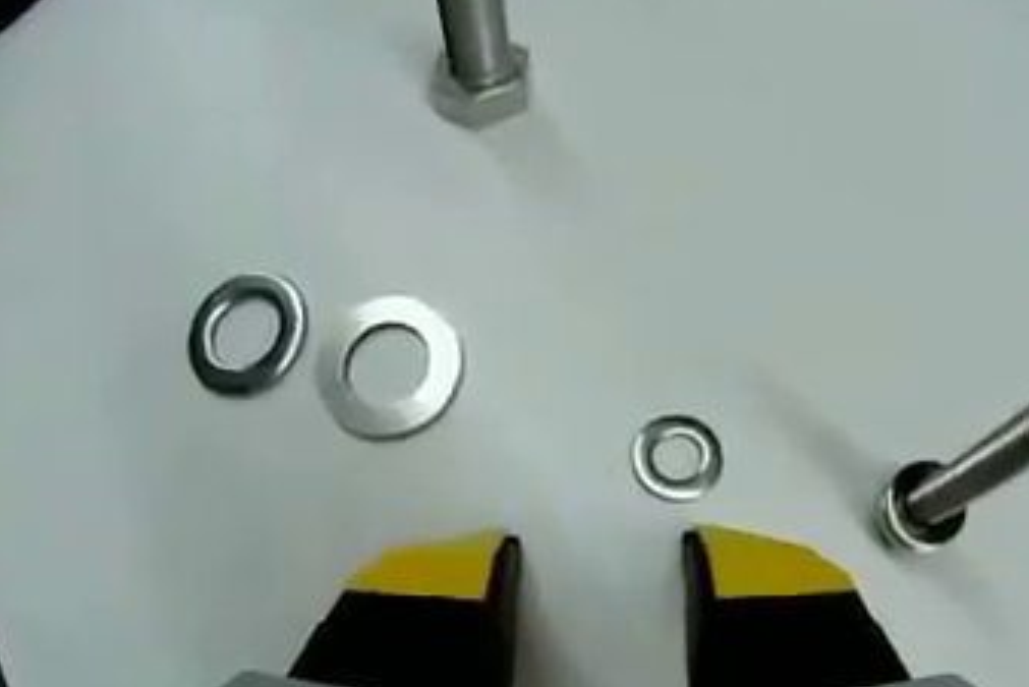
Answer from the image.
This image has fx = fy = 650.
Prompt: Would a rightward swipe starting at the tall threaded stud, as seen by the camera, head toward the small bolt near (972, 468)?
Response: Yes.

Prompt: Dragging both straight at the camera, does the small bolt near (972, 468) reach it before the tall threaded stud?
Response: Yes.

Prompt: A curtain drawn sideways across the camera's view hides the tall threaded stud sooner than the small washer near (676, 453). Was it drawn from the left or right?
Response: Left.

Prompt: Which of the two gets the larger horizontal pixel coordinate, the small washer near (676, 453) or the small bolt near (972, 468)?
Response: The small bolt.

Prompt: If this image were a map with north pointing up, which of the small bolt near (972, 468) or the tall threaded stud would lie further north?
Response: The tall threaded stud.

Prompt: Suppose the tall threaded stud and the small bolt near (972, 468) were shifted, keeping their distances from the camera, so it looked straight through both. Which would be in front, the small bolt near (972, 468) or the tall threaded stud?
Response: The small bolt.

